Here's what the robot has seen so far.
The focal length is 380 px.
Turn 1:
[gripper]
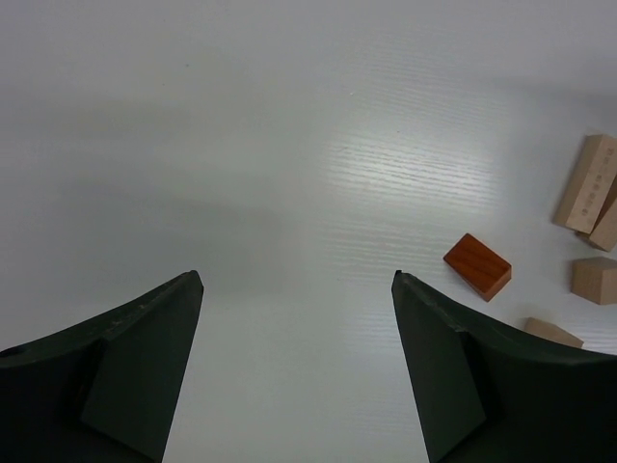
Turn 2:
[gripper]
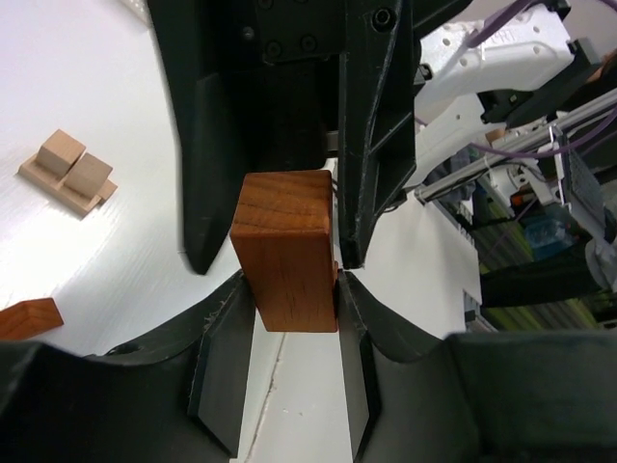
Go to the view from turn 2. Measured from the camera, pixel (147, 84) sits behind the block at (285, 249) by 42.4 cm.
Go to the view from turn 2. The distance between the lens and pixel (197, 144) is 13.1 cm.
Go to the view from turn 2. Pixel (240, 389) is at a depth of 11.3 cm.
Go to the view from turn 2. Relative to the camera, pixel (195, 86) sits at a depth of 13.6 cm.
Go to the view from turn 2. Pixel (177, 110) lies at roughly 13.6 cm from the camera.
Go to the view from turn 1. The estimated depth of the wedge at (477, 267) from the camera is 29.3 cm.
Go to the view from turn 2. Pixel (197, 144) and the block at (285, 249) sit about 5.1 cm from each other.
